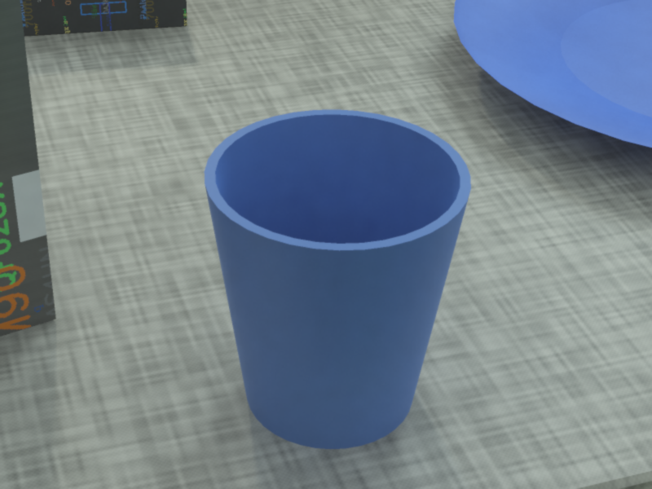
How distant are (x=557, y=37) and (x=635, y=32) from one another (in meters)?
0.039

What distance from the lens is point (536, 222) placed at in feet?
1.604

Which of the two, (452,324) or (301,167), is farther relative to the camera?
(452,324)

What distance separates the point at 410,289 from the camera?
35.1 cm

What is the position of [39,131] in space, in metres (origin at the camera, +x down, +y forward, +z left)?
(-0.046, 0.534, 0.116)

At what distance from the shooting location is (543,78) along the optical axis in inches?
22.01

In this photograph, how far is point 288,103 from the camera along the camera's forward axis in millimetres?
559

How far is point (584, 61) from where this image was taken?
0.590 meters

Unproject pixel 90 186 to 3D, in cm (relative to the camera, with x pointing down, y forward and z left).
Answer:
(-2.2, 50.1, 9.0)

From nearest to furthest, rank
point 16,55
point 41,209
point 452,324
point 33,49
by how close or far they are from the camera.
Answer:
point 16,55, point 41,209, point 452,324, point 33,49

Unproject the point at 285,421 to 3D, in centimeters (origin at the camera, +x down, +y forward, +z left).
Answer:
(5.1, 38.4, 1.2)

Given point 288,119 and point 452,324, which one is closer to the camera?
point 288,119

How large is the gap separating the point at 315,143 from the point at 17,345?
0.118 meters

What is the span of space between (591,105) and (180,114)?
169 millimetres

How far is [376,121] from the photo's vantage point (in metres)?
0.390

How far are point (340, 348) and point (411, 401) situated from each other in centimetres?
5.0

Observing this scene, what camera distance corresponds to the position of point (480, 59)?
0.557 metres

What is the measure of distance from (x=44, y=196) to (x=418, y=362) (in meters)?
0.182

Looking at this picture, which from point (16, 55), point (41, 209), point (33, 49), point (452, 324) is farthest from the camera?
point (33, 49)

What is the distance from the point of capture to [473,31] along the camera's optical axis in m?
0.582

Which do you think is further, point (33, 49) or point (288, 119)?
point (33, 49)

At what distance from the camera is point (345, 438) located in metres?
0.384
